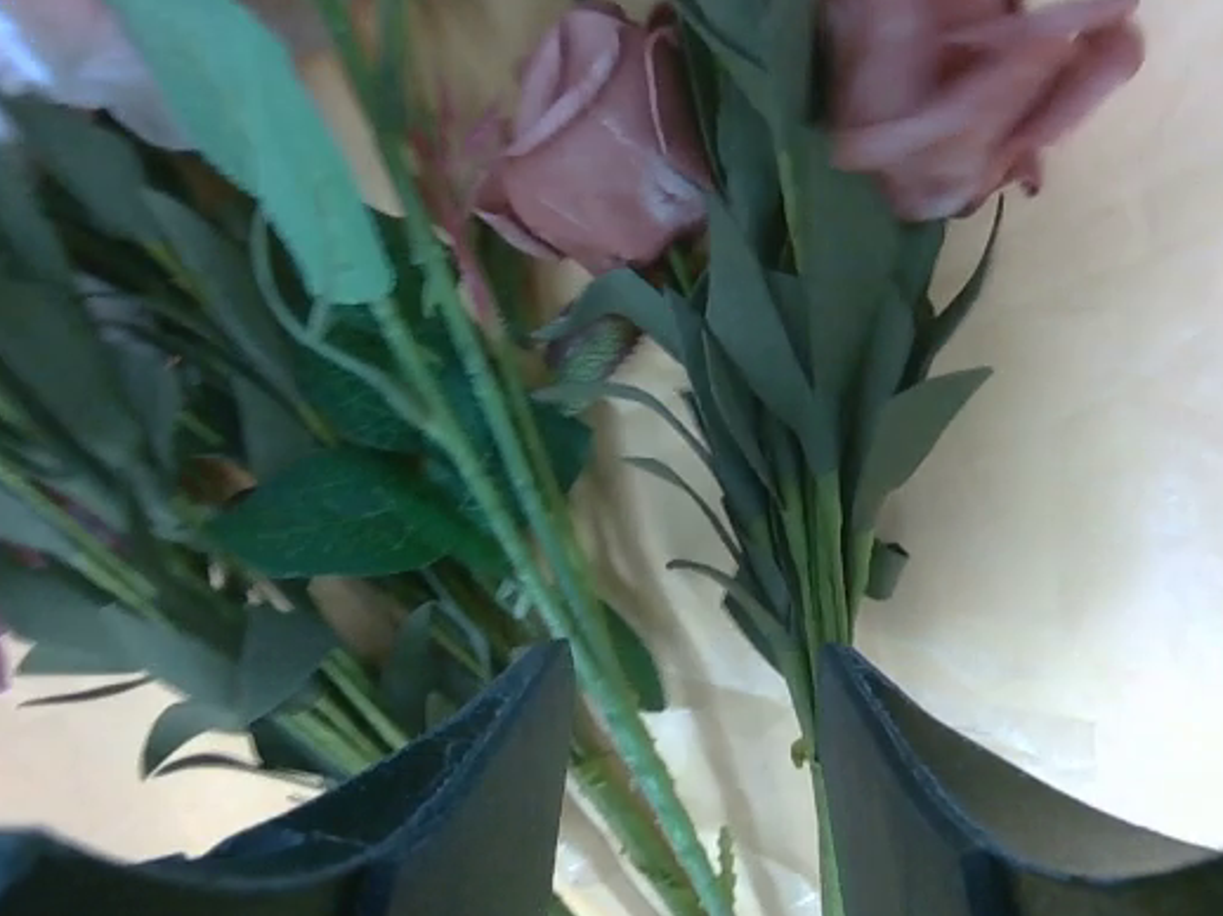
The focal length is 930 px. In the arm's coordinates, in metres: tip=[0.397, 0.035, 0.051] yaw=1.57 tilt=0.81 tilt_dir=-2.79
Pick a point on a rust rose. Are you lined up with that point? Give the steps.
Rust rose: at (959, 83)
Going straight down, the gripper lands at: (736, 634)
Error right in the image ≈ 0.039 m
Error up in the image ≈ 0.085 m
Image right, in the arm's axes = (cos(yaw), sin(yaw)) = (cos(1.57), sin(1.57)) = (0.001, 1.000)
Image up, in the arm's axes = (-sin(yaw), cos(yaw)) = (-1.000, 0.001)
Move = error right × image right + error up × image up = 0.039 × (0.001, 1.000) + 0.085 × (-1.000, 0.001) = (-0.085, 0.039) m
Goal = tip + move = (0.397, 0.035) + (-0.085, 0.039) = (0.312, 0.074) m
Length of the move = √((-0.085)² + 0.039²) = 0.094 m
Lined up (within 0.02 m)? 0.094 ≥ 0.02, so no
